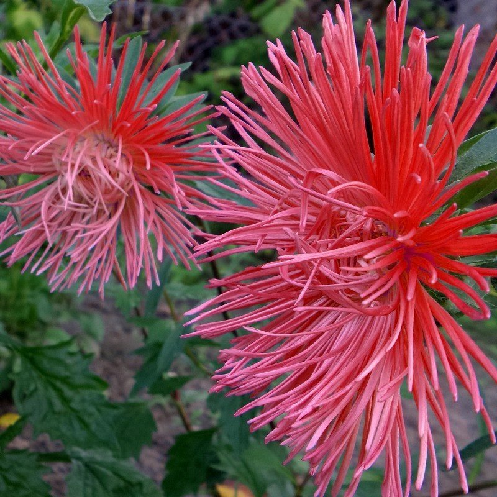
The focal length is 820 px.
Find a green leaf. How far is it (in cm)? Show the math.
Pixel: (74, 401)
Opposite edges: (0, 340), (140, 445)
Size in the image = sqrt((140 - 0)^2 + (445 - 340)^2) = 175 px
Actual size: about 8.6 cm
Distance from the camera = focal length * actual size / size in the image = 820 * 8.6 / 175 = 40.3 cm
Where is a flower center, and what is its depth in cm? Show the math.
Pixel: (94, 171)
Opposite edges: (55, 156), (132, 187)
Size in the image = sqrt((132 - 55)^2 + (187 - 156)^2) = 83 px
Actual size: about 3.3 cm
Distance from the camera = focal length * actual size / size in the image = 820 * 3.3 / 83 = 32.6 cm
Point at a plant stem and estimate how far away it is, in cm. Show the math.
Pixel: (177, 393)
Opposite edges: (164, 286), (187, 430)
Size in the image = sqrt((187 - 164)^2 + (430 - 286)^2) = 146 px
Actual size: about 8.8 cm
Distance from the camera = focal length * actual size / size in the image = 820 * 8.8 / 146 = 49.4 cm
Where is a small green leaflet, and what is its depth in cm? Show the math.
Pixel: (158, 352)
Opposite edges: (132, 396), (174, 322)
Size in the image = sqrt((174 - 132)^2 + (396 - 322)^2) = 85 px
Actual size: about 4.5 cm
Distance from the camera = focal length * actual size / size in the image = 820 * 4.5 / 85 = 43.4 cm
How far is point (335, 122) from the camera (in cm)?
27.3
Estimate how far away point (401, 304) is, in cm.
26.4
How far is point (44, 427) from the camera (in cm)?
38.9
